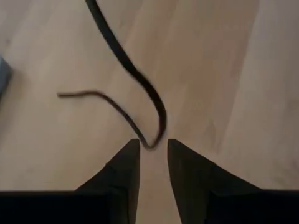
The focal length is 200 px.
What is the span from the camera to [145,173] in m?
0.195

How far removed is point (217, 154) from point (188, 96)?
63 millimetres

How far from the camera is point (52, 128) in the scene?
0.226m

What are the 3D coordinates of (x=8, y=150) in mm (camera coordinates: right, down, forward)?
(-169, 46, 227)

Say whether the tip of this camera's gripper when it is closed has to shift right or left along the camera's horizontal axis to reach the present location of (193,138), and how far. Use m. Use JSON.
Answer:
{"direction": "right", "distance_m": 0.041}

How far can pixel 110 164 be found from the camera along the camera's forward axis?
0.074 meters

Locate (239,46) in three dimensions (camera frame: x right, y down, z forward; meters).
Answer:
(0.094, -0.069, 0.220)

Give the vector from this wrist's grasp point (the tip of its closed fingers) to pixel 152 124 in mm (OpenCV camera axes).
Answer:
(1, -7, 99)

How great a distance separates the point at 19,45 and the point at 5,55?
2.6 centimetres

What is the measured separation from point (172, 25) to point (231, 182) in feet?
0.713

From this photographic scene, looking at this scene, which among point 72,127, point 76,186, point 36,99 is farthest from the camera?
point 36,99

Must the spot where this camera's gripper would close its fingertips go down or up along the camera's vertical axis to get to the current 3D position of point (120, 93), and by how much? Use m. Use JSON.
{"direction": "up", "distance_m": 0.041}

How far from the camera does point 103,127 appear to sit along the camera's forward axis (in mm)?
216

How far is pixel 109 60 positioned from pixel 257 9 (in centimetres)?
17.4

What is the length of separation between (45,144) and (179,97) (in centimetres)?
16.0

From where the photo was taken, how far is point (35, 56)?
0.871 feet

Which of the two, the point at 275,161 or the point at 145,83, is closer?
the point at 275,161

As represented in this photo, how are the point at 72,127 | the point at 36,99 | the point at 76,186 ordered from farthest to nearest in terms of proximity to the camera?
the point at 36,99, the point at 72,127, the point at 76,186

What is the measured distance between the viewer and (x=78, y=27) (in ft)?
0.880

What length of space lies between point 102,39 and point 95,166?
15.8 cm

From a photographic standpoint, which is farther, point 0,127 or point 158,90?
point 0,127

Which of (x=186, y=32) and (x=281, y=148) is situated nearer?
(x=281, y=148)

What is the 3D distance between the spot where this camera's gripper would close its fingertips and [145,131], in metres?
0.098

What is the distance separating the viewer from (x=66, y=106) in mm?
233

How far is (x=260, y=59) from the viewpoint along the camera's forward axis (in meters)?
0.211

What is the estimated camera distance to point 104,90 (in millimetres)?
230

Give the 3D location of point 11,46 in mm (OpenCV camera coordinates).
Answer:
(-203, -97, 280)
